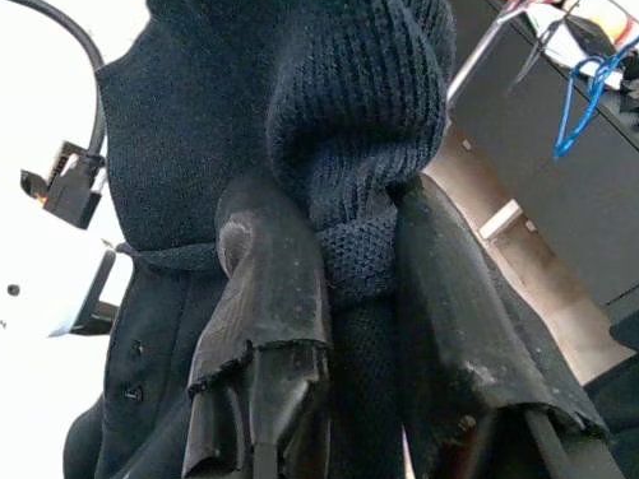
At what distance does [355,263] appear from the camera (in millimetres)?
72

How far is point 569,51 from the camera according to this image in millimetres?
1263

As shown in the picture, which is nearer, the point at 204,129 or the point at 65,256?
the point at 204,129

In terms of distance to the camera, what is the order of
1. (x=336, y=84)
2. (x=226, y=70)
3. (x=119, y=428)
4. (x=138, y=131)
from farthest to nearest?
(x=119, y=428) → (x=138, y=131) → (x=226, y=70) → (x=336, y=84)

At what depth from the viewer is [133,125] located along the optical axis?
0.401ft

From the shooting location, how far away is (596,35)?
131.6 centimetres

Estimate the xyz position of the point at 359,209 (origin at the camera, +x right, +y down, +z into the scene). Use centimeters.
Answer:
(0.6, -0.4, 7.4)

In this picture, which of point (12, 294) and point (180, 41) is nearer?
point (180, 41)

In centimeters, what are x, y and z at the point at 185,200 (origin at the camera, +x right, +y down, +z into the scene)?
(-3.3, -1.0, 12.6)

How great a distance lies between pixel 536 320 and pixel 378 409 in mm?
24

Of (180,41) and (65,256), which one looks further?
(65,256)

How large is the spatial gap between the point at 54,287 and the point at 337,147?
0.737 feet

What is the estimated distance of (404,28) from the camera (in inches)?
2.64

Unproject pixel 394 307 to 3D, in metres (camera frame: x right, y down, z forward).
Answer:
(0.010, 0.009, 0.073)

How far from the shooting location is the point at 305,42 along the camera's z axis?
0.074 meters

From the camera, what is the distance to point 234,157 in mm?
114

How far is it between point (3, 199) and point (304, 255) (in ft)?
0.762

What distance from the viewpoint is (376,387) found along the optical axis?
0.235ft

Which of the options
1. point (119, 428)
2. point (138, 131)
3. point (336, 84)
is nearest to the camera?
point (336, 84)

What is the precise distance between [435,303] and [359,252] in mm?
14

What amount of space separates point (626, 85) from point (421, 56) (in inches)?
58.89

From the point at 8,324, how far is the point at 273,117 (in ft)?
0.771

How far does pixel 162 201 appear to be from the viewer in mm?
128
